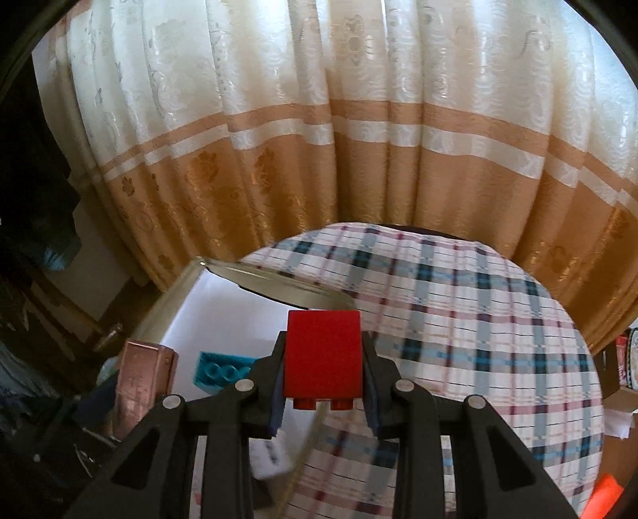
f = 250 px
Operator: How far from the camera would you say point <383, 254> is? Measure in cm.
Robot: 31.1 centimetres
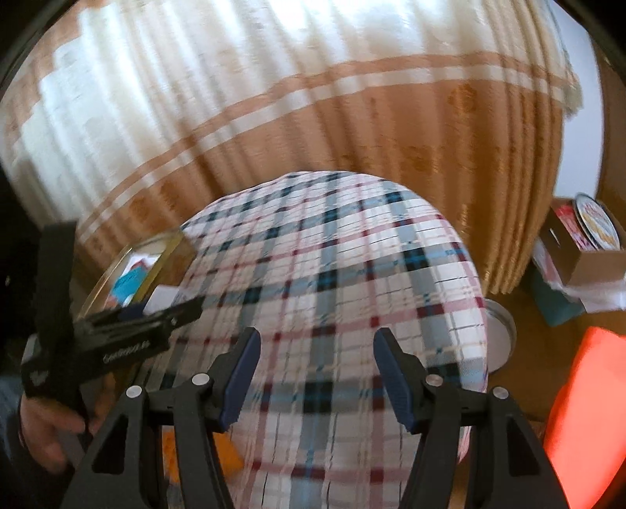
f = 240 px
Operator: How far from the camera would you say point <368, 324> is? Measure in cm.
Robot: 17.0 centimetres
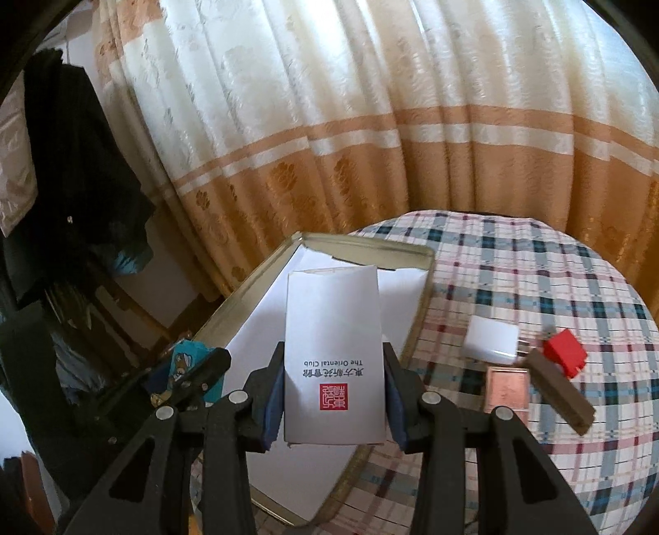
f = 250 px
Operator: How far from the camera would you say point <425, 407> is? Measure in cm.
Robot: 7.0 centimetres
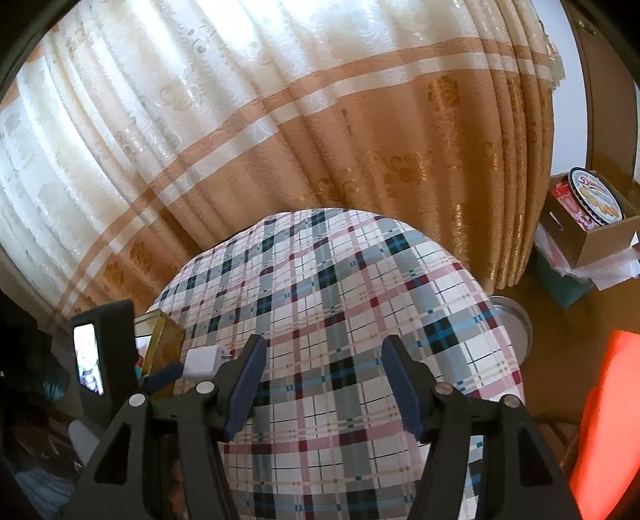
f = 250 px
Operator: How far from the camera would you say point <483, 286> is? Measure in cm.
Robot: 66.1 centimetres
